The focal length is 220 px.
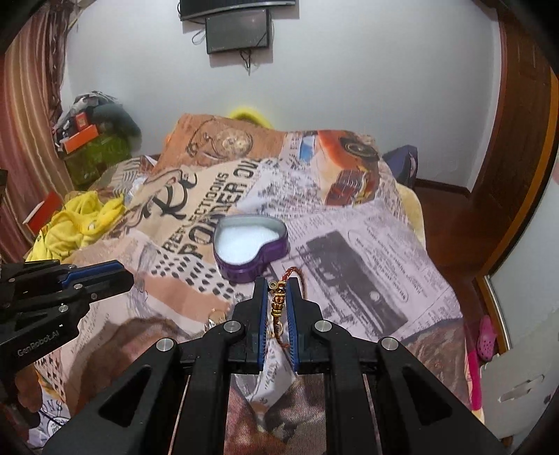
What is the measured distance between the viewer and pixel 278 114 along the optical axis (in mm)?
1292

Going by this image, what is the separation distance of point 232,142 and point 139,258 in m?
0.492

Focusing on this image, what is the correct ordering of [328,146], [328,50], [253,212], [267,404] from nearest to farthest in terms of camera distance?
[267,404], [253,212], [328,146], [328,50]

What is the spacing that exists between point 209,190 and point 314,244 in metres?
0.227

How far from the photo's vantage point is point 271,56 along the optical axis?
1.016 metres

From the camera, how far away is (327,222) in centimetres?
32.7

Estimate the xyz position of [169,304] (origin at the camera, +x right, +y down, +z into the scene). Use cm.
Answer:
(-11.4, 8.0, 21.0)

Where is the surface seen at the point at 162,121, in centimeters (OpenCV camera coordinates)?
(-83.9, -83.5, 133.6)

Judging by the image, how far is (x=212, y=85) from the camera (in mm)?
1167

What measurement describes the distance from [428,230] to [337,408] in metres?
1.526

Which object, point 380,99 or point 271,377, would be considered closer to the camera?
point 271,377

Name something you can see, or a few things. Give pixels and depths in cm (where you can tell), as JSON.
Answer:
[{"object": "red thread bracelet", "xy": [278, 300]}, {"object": "purple heart-shaped tin", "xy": [250, 250], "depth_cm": 26.2}]

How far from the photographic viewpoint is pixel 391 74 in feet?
3.204

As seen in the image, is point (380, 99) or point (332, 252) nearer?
point (332, 252)

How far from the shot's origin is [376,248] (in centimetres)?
27.7

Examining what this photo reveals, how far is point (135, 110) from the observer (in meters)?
1.251

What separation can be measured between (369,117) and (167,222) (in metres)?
1.443

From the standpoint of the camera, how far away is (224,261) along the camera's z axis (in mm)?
237
